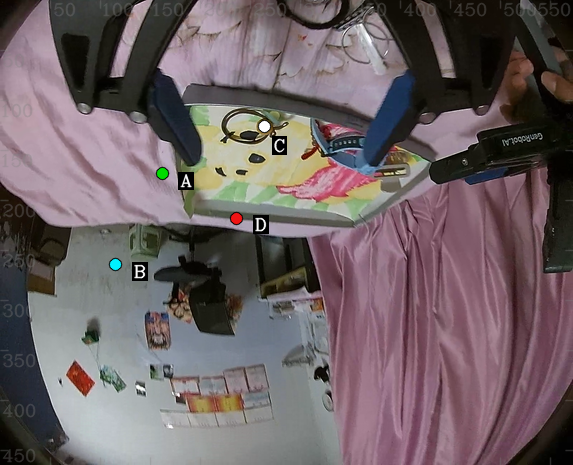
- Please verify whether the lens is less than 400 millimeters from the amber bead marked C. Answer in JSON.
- {"answer": true}
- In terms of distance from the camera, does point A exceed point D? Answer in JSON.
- {"answer": false}
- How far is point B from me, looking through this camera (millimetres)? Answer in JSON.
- {"answer_mm": 1623}
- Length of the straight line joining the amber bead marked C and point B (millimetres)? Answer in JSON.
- {"answer_mm": 2191}
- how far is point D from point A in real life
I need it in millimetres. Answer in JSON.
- {"answer_mm": 160}
